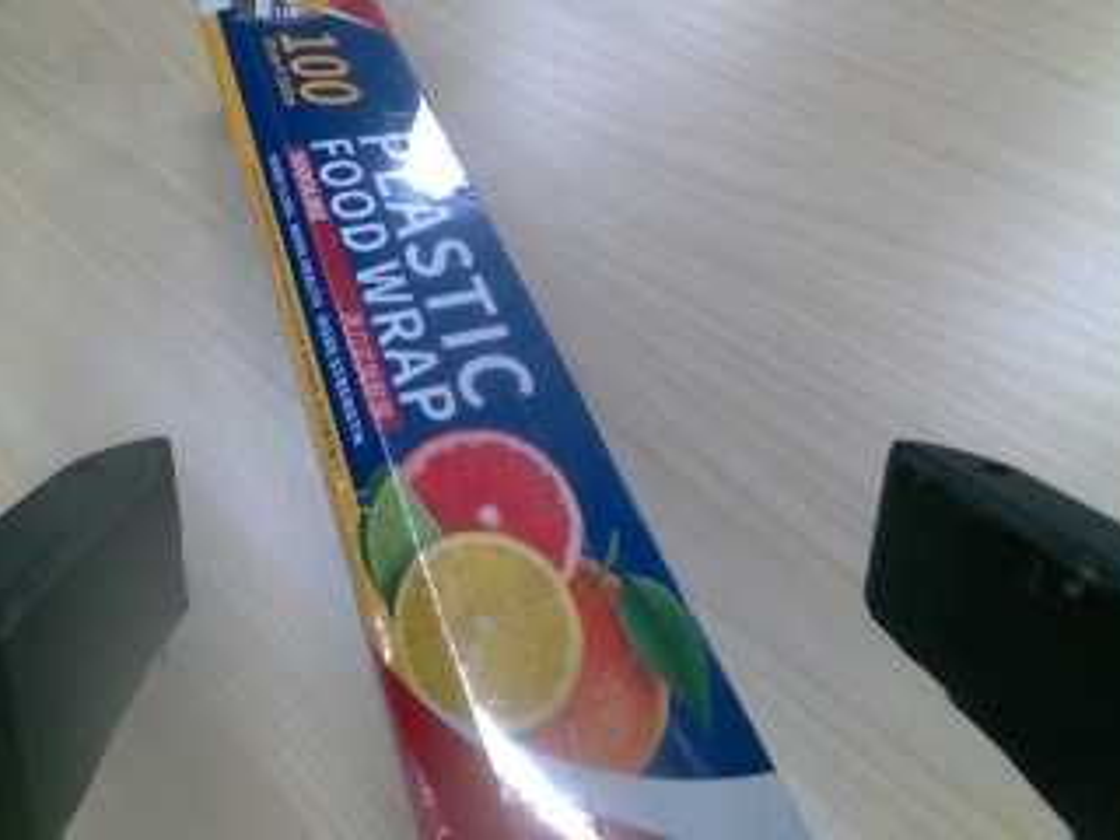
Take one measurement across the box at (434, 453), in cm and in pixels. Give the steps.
Physical size ≈ 5.0 cm
Edge pixels: (334, 505), (573, 382)
Size in the image = √((573 − 334)² + (505 − 382)²) = 269 px
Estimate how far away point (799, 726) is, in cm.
15.8
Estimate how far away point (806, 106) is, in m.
0.274
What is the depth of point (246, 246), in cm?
24.2
